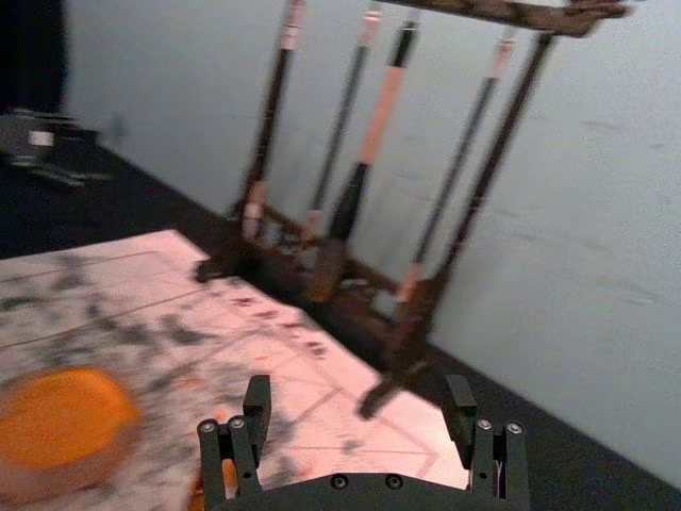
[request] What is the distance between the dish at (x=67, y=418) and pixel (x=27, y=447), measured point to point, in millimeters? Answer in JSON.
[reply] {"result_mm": 28}
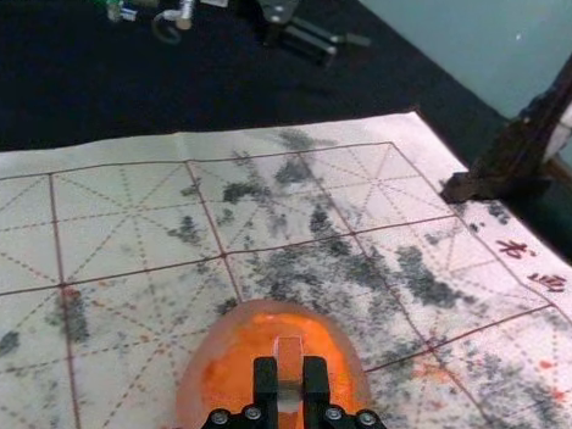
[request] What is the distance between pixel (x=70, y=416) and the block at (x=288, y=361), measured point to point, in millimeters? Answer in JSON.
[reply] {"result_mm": 135}
